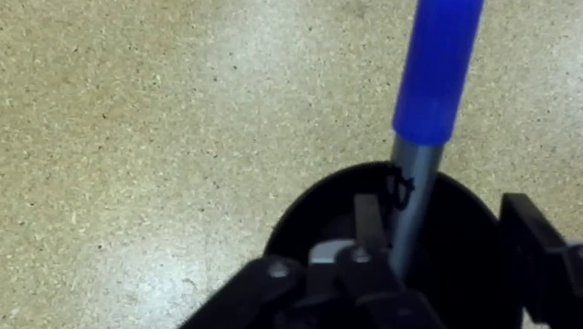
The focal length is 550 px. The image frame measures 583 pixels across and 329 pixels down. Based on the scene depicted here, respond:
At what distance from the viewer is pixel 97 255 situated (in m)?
0.282

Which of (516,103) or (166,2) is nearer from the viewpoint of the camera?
(516,103)

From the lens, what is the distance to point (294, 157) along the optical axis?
0.290 m

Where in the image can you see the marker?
(440, 56)

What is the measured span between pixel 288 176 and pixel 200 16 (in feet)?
0.334

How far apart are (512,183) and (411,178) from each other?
0.136 metres

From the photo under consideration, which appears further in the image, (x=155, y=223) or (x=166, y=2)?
(x=166, y=2)

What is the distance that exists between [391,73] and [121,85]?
0.473 ft

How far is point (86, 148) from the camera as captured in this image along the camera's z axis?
295 millimetres

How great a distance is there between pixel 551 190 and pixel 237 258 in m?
0.166

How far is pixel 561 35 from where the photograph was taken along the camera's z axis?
0.969 feet

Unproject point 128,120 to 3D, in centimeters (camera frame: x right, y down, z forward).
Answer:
(-8.4, -2.3, 29.7)

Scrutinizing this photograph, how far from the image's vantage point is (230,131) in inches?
11.59

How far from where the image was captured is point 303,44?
0.304 m

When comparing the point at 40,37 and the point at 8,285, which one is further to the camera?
the point at 40,37

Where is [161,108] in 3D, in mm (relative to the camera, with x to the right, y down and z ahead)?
(-68, -29, 298)

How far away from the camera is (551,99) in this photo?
287 mm

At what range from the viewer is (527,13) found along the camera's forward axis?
299 mm
